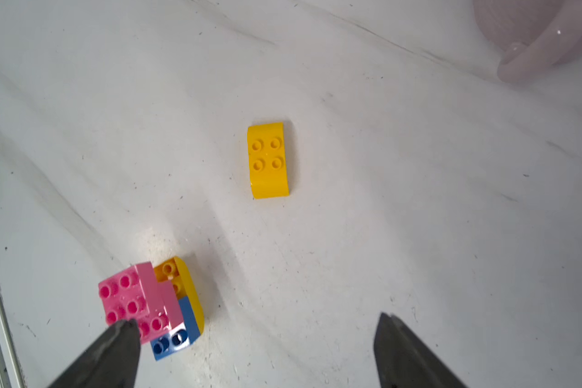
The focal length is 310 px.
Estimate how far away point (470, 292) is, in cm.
23.5
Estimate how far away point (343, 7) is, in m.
0.29
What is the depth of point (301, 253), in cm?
26.2
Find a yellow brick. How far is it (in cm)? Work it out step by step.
Location: (268, 178)
Edges: (249, 162), (286, 159)
Span in pixels = √((286 − 249)² + (162 − 159)²) = 37 px
Physical span ≈ 3.2 cm
Depth = focal length × physical span ÷ span in pixels = 310 × 3.2 ÷ 37 = 26.8 cm
